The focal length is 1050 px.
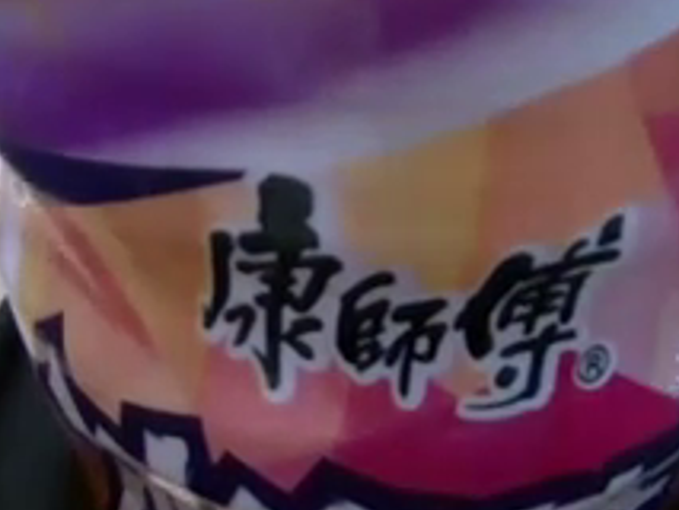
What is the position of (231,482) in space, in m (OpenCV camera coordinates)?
(-0.008, 0.016, 0.075)

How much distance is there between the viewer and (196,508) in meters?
0.078

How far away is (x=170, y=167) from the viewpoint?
0.062m

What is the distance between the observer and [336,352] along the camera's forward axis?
67mm

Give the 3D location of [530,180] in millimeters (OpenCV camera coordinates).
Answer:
(11, -4, 61)

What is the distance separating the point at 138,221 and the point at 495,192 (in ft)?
0.072

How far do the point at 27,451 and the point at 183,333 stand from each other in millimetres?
27

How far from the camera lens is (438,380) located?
6.8 cm

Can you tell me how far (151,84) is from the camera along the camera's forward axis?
0.195 ft

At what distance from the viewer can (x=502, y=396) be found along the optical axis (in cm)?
7.0

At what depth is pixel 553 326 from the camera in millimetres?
68

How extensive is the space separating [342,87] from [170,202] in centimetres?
1.3

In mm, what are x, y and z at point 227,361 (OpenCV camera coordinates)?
(-8, 7, 69)

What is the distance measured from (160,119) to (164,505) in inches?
1.31

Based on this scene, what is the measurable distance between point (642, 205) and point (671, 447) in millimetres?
23

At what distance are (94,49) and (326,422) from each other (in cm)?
2.9

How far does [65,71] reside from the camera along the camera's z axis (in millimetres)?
61

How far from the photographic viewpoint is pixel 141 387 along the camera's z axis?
0.242ft
